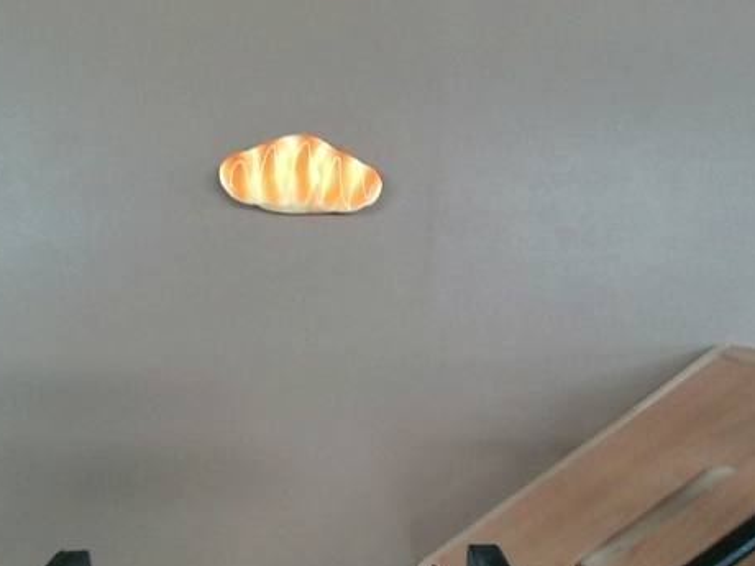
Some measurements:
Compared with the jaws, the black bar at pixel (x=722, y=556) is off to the right.
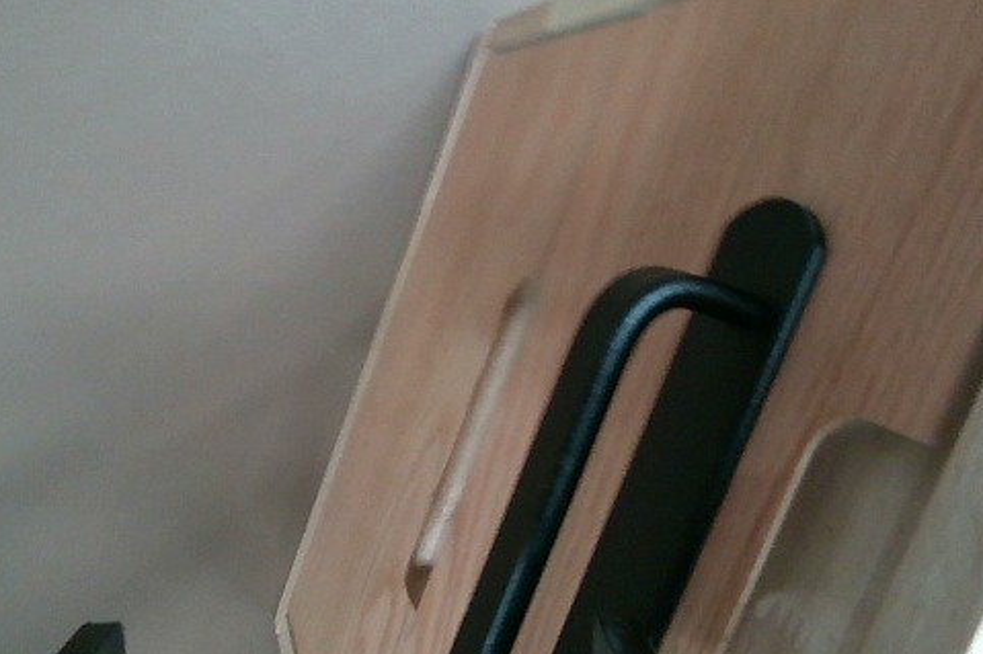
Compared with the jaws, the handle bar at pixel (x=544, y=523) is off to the right.
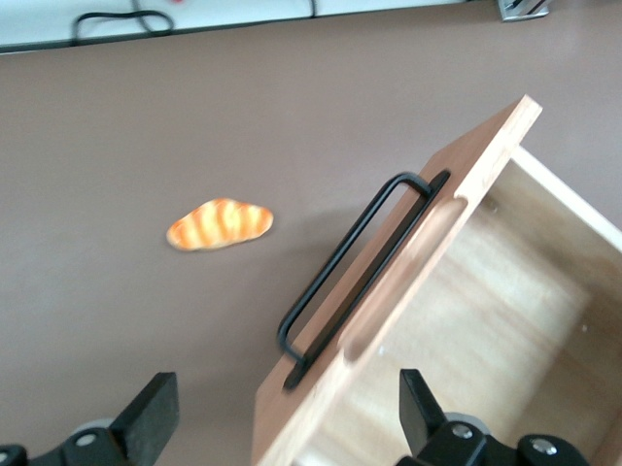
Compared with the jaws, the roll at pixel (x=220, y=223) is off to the left.
